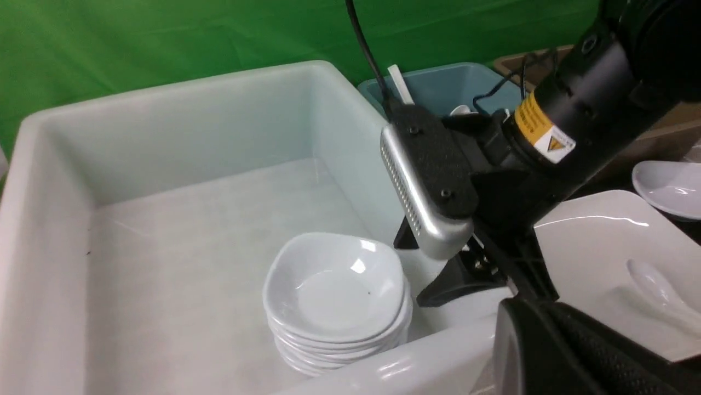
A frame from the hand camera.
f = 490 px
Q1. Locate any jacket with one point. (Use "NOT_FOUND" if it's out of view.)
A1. NOT_FOUND

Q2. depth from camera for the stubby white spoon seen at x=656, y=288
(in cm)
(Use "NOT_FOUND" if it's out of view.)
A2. 53.8 centimetres

